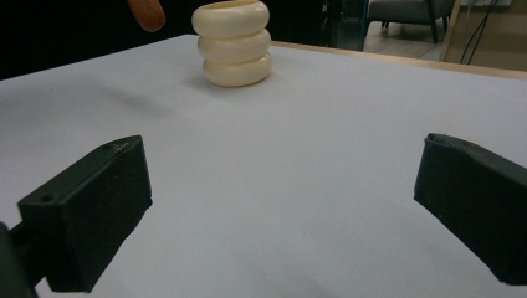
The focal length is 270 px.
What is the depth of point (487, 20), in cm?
114.6
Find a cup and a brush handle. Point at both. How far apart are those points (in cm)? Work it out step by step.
Cup: pixel (233, 41), depth ≈ 34.2 cm
Brush handle: pixel (147, 13), depth ≈ 28.2 cm
Difference across the image ≈ 8.4 cm
Depth difference = 34.2 − 28.2 = 6.0 cm
Total distance = √(difference across the image² + depth difference²) = √(8.4² + 6.0²) = 10.3 cm
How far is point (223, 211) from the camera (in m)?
0.19
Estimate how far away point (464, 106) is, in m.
0.27
